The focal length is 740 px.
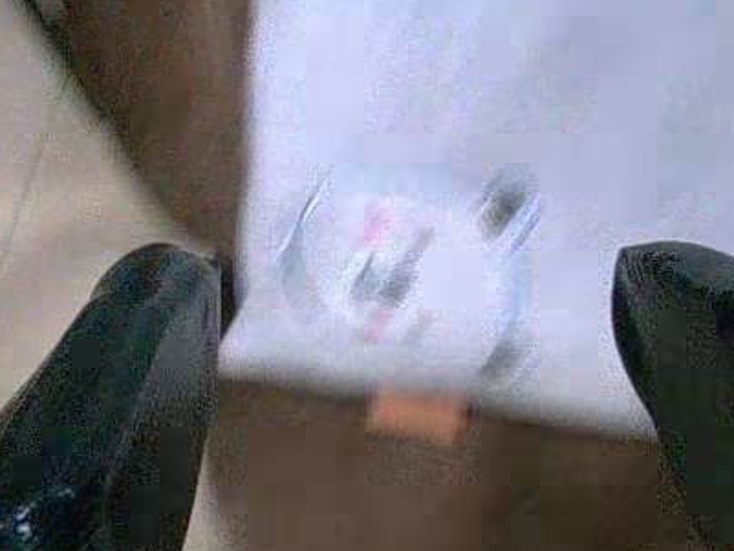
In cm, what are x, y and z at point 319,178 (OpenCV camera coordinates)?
(-1.9, -3.8, 29.2)

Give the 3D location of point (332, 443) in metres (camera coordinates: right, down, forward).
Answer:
(-0.015, 0.072, 0.328)

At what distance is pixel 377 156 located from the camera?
29.0 centimetres

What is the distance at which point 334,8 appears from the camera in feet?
0.881

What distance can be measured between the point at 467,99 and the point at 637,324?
0.633ft

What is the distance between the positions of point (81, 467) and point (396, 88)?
9.41 inches

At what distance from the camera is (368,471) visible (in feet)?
1.045

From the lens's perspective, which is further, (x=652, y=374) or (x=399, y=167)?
(x=399, y=167)

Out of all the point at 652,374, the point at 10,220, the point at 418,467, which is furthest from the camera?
the point at 10,220

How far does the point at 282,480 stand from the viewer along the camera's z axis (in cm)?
32.9

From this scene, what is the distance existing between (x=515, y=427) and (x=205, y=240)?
0.476 ft

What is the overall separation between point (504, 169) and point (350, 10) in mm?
82

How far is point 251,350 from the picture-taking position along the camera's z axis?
0.348m

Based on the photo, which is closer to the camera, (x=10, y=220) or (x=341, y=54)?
(x=341, y=54)

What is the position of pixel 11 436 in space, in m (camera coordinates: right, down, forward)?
(-0.030, 0.013, 0.063)

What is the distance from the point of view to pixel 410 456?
12.45 inches

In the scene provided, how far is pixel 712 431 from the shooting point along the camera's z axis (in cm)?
8.1

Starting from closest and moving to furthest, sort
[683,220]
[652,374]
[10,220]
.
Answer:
[652,374], [683,220], [10,220]

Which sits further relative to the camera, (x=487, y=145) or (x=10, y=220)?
(x=10, y=220)

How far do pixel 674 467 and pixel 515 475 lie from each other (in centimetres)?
21.7

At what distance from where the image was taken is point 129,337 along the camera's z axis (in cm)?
7.2

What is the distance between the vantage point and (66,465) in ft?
0.202
